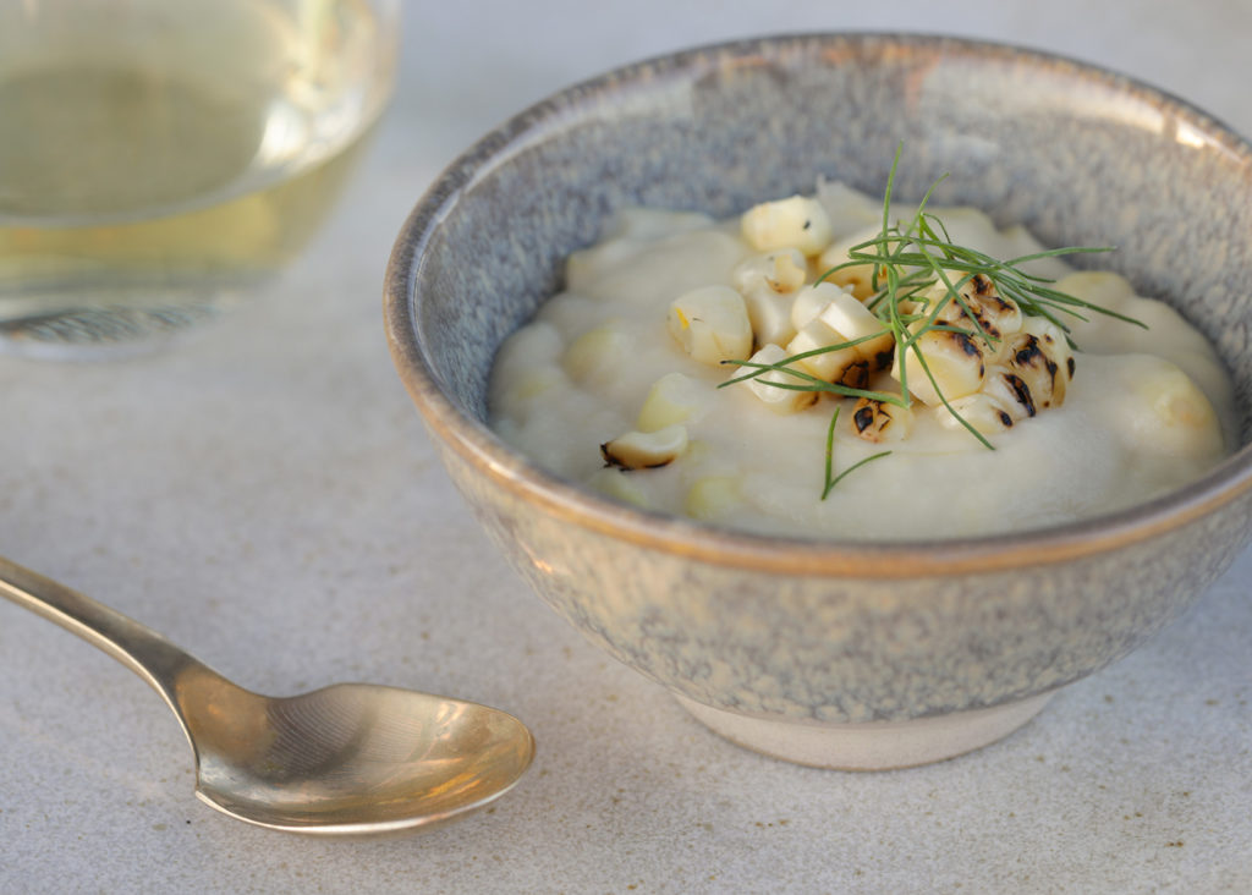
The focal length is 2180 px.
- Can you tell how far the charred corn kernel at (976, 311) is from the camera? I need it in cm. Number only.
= 28.6
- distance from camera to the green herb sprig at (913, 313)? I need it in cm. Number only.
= 29.1
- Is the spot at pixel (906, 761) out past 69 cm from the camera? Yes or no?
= no
